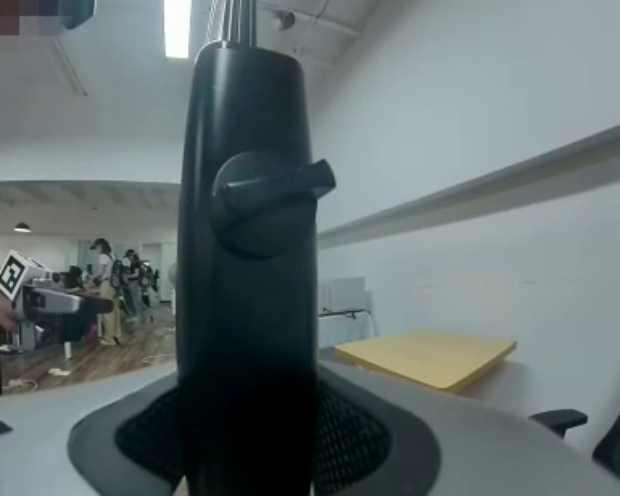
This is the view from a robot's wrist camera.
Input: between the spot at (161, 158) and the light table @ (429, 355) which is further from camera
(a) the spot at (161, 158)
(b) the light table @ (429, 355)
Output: a
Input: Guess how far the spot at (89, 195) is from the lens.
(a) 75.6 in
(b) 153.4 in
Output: b
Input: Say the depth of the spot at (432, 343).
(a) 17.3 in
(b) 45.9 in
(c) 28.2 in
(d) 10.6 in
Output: b
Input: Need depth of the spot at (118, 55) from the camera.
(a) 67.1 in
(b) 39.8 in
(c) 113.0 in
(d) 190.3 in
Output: a
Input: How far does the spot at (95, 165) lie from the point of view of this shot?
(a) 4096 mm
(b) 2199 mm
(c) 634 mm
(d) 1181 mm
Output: b
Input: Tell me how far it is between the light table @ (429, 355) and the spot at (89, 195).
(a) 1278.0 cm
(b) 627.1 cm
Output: b
